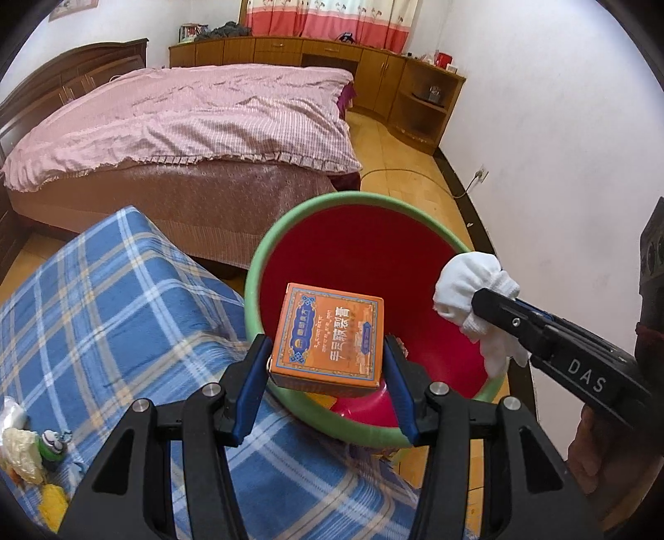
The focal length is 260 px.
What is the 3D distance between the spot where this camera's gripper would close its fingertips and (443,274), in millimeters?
93

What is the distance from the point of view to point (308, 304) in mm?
114

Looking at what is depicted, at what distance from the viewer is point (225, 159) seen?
51.5cm

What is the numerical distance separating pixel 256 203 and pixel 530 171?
1157 mm

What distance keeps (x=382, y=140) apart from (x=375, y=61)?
0.965m

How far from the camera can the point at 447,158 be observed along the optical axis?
1689 millimetres

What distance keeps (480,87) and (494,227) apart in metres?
1.069

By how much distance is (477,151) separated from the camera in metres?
1.274

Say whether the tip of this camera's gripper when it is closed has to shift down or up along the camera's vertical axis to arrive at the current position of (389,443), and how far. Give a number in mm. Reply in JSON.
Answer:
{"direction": "down", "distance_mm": 71}

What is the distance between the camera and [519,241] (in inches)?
35.33

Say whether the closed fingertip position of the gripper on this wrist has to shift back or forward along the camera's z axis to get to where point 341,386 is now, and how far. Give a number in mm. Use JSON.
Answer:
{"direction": "back", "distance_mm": 32}

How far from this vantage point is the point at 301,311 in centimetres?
11.2

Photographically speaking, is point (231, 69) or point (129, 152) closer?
point (129, 152)

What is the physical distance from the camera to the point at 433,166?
5.982 feet

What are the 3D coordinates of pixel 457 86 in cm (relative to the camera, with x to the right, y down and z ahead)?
(102.5, -150.2, 142.7)

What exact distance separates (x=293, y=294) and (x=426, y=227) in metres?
0.216

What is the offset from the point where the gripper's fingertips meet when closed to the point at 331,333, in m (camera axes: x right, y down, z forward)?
(0.001, -0.010, -0.022)

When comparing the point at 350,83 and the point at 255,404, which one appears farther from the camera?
the point at 350,83

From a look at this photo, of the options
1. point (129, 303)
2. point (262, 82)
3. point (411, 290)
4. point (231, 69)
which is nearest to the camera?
point (129, 303)

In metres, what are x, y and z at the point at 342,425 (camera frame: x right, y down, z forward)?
(0.008, 0.092, 0.137)

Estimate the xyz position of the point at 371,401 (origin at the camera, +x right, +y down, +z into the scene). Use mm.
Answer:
(61, 181, 333)

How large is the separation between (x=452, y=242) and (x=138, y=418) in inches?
11.94

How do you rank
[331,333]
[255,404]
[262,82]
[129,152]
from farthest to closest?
[262,82], [129,152], [331,333], [255,404]

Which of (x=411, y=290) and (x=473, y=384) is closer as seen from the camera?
(x=473, y=384)

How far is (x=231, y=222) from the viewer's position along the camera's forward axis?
61.1cm

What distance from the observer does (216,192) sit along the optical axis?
1.817 feet

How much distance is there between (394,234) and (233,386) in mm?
259
